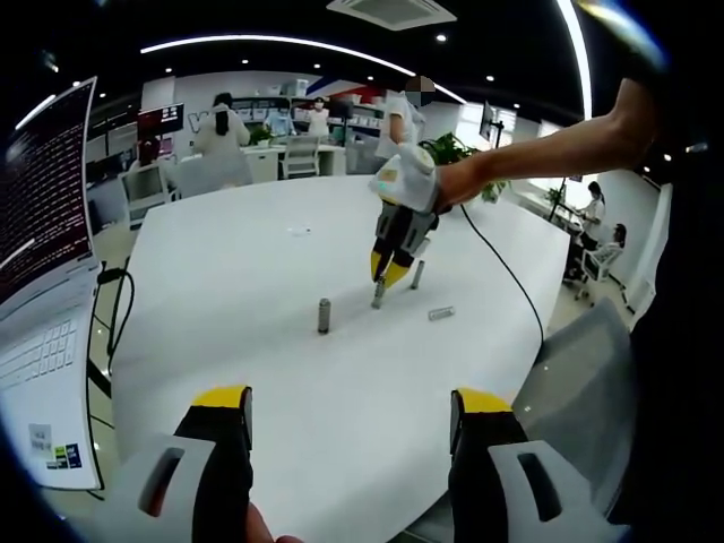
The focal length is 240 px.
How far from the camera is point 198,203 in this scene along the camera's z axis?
2.480ft

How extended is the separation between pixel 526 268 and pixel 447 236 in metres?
0.279

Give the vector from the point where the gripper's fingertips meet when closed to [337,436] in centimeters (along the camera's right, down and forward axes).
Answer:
(-2.3, 10.5, 10.2)

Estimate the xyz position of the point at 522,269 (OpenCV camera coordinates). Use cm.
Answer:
(49.9, -3.9, 59.5)

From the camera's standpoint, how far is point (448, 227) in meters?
0.762

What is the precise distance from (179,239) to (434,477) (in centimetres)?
72.9

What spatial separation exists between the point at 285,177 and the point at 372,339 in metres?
2.995

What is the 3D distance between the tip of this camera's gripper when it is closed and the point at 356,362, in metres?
0.192

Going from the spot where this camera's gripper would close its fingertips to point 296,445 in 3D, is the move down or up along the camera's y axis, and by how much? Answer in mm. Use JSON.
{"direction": "down", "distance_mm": 110}

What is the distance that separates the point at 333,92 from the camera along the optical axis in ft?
15.211

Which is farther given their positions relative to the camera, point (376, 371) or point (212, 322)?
point (212, 322)

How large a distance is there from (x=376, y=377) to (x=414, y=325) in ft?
0.392

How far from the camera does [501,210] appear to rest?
1216mm

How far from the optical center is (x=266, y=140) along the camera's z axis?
295.8 cm

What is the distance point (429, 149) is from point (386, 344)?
2.737 feet

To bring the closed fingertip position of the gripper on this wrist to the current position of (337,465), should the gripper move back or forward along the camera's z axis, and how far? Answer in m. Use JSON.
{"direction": "forward", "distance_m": 0.074}

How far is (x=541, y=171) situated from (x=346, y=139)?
4299mm

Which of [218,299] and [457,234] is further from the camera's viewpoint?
[457,234]

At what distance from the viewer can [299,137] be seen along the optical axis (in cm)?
259.2

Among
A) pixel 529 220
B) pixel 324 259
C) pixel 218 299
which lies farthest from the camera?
pixel 529 220

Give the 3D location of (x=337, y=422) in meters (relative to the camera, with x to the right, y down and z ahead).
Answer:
(-0.020, 0.154, 0.231)

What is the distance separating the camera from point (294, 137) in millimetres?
2559

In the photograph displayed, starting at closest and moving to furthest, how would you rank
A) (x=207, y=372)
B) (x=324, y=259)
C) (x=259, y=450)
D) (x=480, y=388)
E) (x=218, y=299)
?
1. (x=259, y=450)
2. (x=207, y=372)
3. (x=480, y=388)
4. (x=218, y=299)
5. (x=324, y=259)

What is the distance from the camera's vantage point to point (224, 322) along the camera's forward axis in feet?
1.058

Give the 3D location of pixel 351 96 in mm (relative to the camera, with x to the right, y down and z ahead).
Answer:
(-125, -4657, 4672)

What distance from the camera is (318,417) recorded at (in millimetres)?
232

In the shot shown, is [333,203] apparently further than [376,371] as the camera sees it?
Yes
